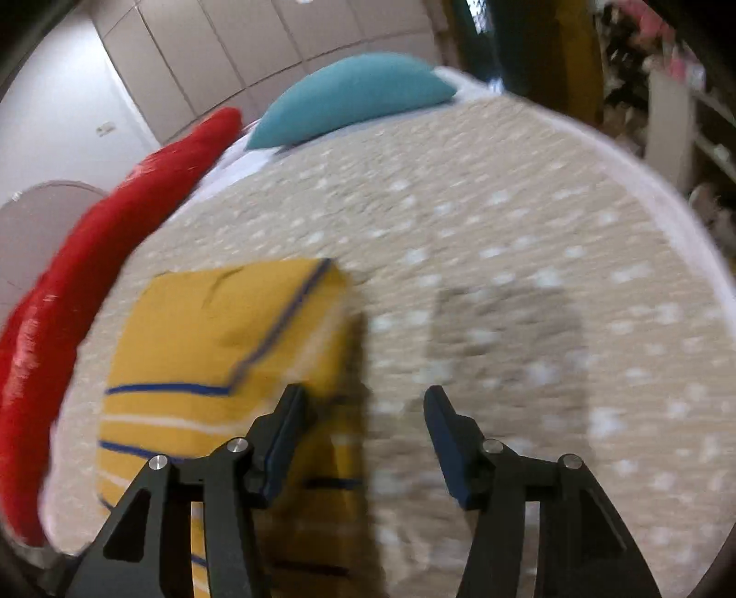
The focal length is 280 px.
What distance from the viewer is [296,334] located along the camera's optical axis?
5.61 inches

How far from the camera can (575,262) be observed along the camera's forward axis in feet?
0.502

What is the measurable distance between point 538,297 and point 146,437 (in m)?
0.244

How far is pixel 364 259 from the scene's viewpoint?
0.737 ft

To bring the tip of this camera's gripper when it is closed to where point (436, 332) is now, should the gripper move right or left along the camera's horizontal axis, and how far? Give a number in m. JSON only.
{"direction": "right", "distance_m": 0.044}

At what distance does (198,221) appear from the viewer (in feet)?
1.364

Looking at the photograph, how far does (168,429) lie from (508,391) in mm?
177

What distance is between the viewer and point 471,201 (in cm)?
22.2

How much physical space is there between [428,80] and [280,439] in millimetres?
620

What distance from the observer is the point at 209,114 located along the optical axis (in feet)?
4.721

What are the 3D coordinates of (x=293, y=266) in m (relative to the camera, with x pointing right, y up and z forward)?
(-0.041, 0.031, 0.167)

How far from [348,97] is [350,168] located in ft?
0.905

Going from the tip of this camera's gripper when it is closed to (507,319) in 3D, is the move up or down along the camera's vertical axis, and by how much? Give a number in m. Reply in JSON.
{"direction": "up", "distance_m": 0.036}

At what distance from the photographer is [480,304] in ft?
0.544

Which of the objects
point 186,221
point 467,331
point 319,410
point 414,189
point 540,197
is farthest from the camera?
point 186,221

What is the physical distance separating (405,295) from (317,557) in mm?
164

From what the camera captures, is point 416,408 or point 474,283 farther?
point 474,283

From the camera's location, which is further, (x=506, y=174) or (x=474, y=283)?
(x=506, y=174)

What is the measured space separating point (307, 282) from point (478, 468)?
12.8 cm

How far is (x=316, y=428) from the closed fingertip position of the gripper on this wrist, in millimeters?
28

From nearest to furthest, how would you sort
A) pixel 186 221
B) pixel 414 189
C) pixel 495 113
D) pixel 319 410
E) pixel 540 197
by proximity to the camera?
pixel 319 410 → pixel 540 197 → pixel 414 189 → pixel 495 113 → pixel 186 221

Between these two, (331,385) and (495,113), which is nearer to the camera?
(331,385)

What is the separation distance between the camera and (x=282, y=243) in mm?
288

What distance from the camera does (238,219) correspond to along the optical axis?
0.375 m

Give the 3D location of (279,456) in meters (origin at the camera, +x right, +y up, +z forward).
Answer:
(-0.026, -0.044, 0.079)

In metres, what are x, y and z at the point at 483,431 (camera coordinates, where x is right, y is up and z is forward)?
(0.061, -0.057, 0.125)

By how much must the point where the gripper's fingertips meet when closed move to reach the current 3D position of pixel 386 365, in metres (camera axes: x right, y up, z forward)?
(0.013, 0.008, 0.036)
